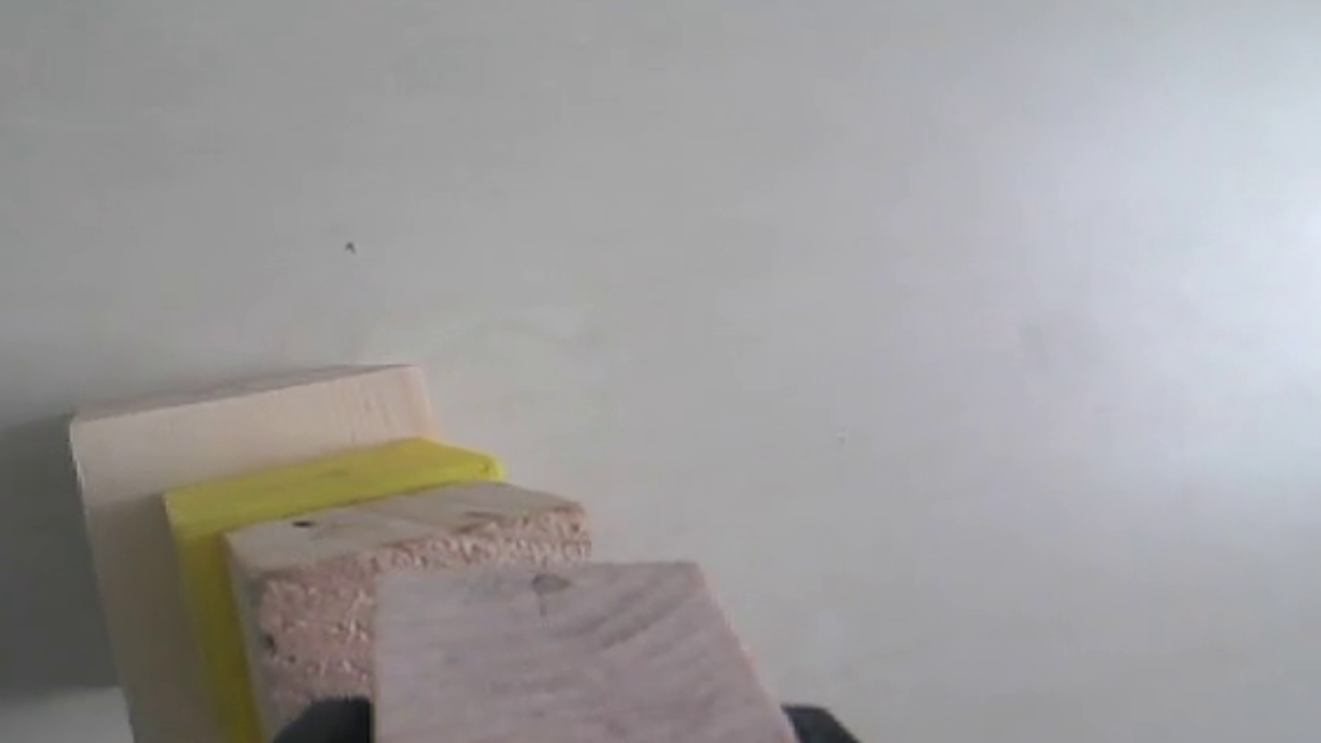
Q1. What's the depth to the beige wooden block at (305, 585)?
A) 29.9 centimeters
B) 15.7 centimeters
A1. B)

